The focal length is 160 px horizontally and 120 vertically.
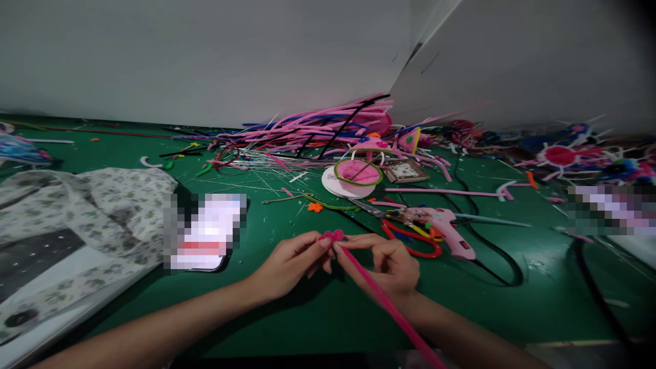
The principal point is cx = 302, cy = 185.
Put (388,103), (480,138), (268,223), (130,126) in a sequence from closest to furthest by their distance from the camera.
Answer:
(268,223) → (388,103) → (130,126) → (480,138)

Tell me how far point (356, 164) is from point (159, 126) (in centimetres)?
59.3

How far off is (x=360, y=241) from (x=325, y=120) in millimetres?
406

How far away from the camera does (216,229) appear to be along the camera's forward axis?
33.8 centimetres

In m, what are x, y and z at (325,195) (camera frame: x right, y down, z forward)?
(0.048, 0.027, 0.340)

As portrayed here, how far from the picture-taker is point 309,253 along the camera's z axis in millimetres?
185

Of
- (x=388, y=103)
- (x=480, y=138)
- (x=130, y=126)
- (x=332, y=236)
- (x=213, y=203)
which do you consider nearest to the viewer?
(x=332, y=236)

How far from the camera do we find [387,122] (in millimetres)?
424

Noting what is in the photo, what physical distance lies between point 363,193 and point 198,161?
0.397m

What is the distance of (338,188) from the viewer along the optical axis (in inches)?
13.57

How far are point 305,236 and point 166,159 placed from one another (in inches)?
16.02

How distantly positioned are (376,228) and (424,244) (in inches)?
3.25

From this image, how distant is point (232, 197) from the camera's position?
1.219 ft

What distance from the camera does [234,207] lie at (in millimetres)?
367

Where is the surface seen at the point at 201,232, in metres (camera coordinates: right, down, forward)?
(-0.201, 0.124, 0.315)

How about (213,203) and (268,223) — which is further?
(213,203)

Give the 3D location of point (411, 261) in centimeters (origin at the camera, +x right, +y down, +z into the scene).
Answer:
(10.8, 10.0, 15.8)

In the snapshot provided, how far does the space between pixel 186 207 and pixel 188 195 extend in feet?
0.099

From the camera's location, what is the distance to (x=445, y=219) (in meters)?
0.279

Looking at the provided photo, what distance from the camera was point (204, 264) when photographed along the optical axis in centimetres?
22.8

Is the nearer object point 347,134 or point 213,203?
point 213,203

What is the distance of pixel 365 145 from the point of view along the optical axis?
14.52 inches

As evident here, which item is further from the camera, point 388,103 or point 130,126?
point 130,126
